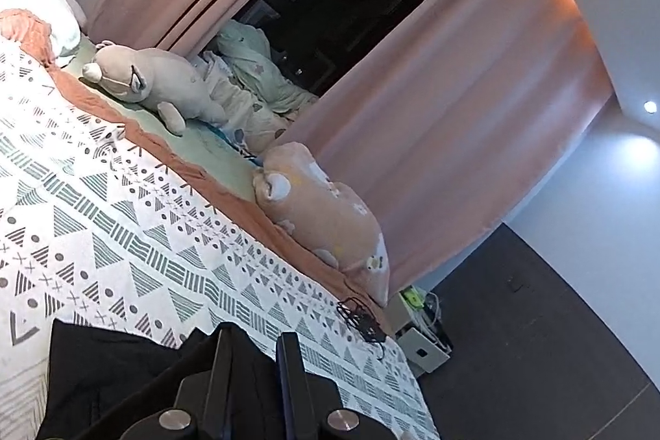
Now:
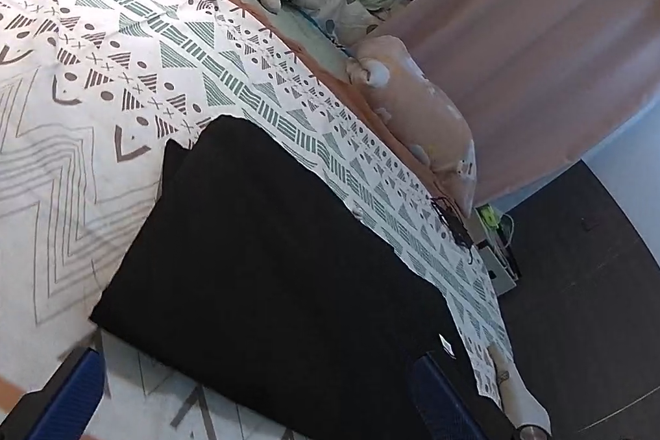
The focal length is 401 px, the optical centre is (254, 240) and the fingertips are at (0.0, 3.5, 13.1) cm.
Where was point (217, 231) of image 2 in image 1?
[91, 399]
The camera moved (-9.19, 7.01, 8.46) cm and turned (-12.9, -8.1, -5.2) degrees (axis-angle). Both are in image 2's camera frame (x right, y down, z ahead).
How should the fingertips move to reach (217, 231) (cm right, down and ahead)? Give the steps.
Match in image 1: (91, 399)
Lens distortion: too large to triangulate
Depth by eye ≈ 32.6 cm
Right of the camera = (x - centre x) * depth / focal length = (217 - 254) * 32.6 / 401 = -3.0 cm
Down from the camera = (y - centre y) * depth / focal length = (231 - 240) * 32.6 / 401 = -0.7 cm
Offset = (right, down, depth) - fingertips = (-3.0, -0.7, 32.6) - (0.0, 3.5, 13.1) = (-3.0, -4.2, 19.5) cm
Is that point where the fingertips would close? no
